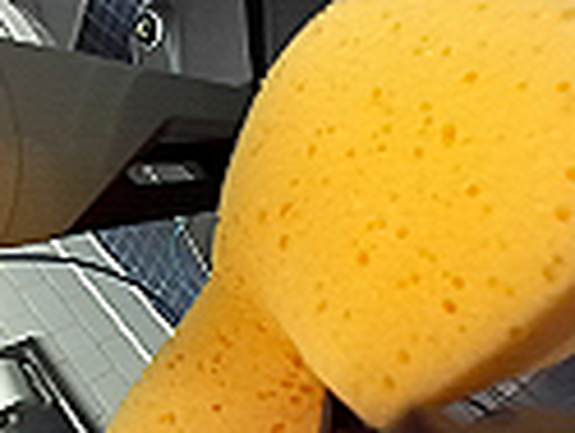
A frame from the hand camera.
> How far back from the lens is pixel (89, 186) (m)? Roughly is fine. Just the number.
0.16
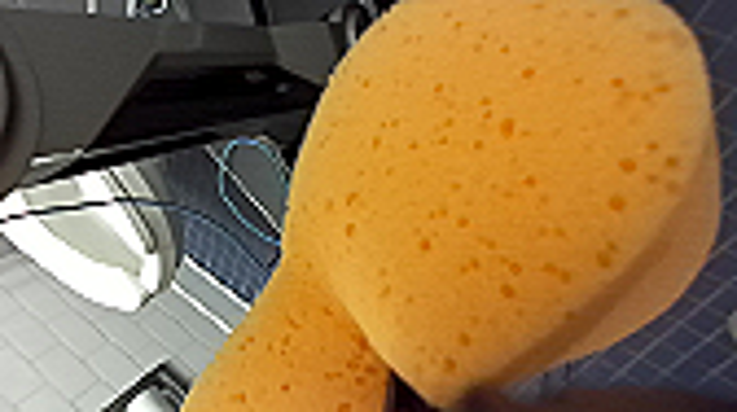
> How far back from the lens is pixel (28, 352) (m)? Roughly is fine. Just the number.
1.06
